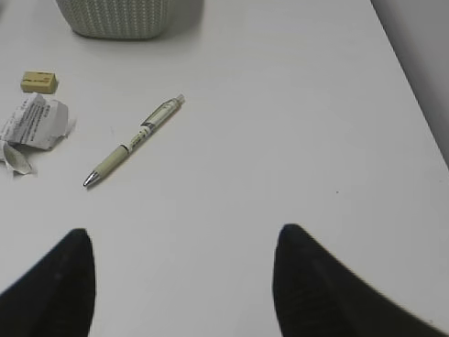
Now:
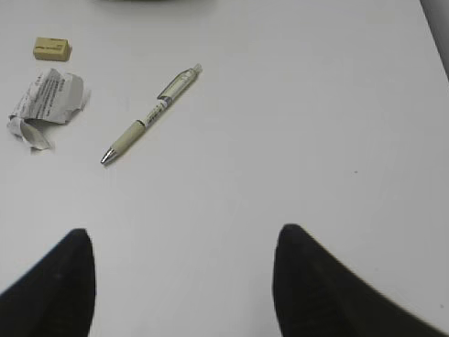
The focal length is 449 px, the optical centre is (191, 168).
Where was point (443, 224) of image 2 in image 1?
[429, 241]
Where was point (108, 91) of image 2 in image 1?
[93, 119]
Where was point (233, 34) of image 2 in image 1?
[214, 69]
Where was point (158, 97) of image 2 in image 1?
[142, 124]
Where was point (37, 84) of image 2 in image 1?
[22, 108]
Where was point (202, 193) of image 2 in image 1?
[186, 213]
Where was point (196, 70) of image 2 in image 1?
[179, 100]
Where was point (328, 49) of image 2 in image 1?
[305, 82]
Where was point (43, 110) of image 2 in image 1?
[27, 135]
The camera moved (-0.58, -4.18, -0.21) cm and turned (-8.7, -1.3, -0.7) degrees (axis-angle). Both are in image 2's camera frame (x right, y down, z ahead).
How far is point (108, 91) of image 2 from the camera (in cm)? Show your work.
Match in image 1: (93, 119)
Lens distortion: small
With the camera's turn undone = (93, 119) rotated by (8.7, 1.3, 0.7) degrees = (102, 48)
Parallax in y = 48 - 91 = -43 px
Pixels from centre = 48 - 168 = -120 px
Depth = (focal length * move down - pixels from centre * move ahead) / parallax = (449 * (-4.18) - (-120) * (-0.21)) / (-43) = (-1876.82 - 25.2) / (-43) = -1902.02 / (-43) = 44.2 cm
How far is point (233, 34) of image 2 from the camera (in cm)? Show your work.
Match in image 1: (214, 69)
Lens distortion: small
With the camera's turn undone = (214, 69) rotated by (8.7, 1.3, 0.7) degrees = (227, -5)
Parallax in y = -5 - 34 = -39 px
Pixels from centre = -5 - 168 = -173 px
Depth = (focal length * move down - pixels from centre * move ahead) / parallax = (449 * (-4.18) - (-173) * (-0.21)) / (-39) = (-1876.82 - 36.33) / (-39) = -1913.15 / (-39) = 49.1 cm
